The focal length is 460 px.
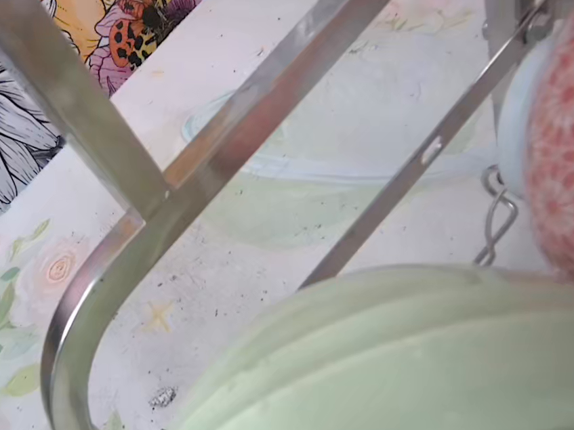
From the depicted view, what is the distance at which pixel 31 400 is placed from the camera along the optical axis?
0.291m

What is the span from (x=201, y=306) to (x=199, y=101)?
0.225 meters

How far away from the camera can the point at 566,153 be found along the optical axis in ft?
0.420

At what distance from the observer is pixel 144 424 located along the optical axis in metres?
0.253

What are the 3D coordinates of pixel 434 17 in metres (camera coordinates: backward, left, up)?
(-0.388, -0.095, 0.127)

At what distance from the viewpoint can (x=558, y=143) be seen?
13.1cm

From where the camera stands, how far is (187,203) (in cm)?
12.5

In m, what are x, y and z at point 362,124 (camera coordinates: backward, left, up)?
(-0.347, -0.045, 0.054)

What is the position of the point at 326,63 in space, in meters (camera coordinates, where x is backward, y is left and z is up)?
(-0.150, -0.009, 0.041)

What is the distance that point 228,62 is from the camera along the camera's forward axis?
47.4 centimetres

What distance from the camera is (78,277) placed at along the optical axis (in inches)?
4.61

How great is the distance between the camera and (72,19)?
1.791ft

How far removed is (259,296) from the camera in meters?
0.285
